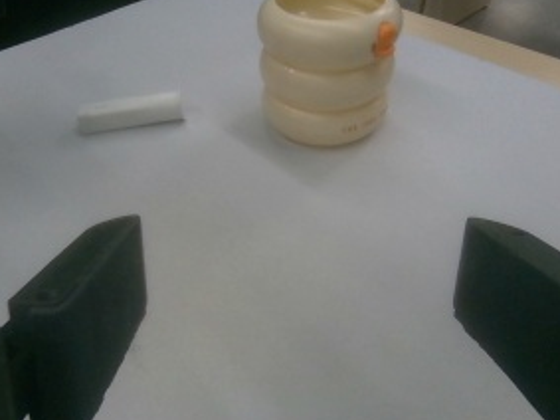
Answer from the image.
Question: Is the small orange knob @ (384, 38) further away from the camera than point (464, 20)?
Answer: no

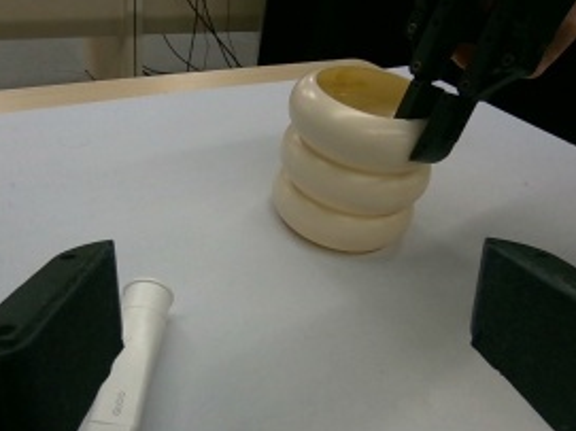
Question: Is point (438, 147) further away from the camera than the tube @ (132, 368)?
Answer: yes

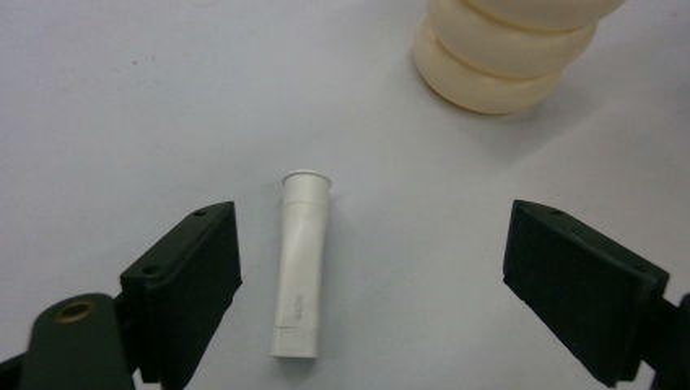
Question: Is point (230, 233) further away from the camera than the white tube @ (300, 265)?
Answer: no

